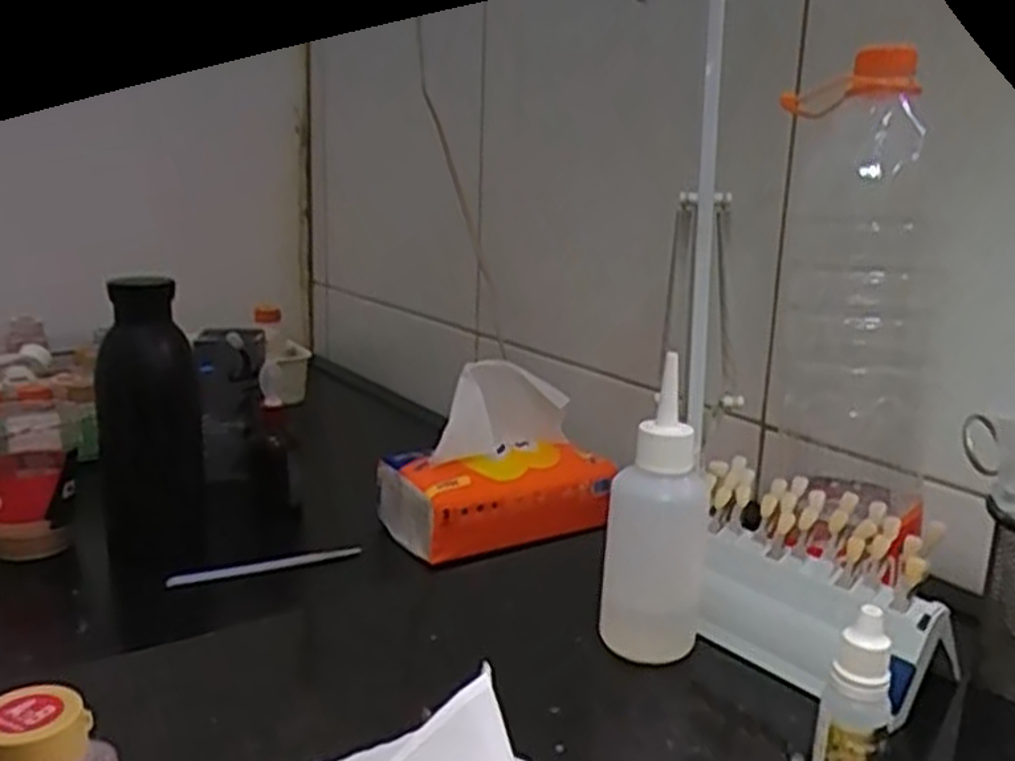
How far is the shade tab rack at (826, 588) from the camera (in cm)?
44.5
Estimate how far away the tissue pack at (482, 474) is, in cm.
75.0
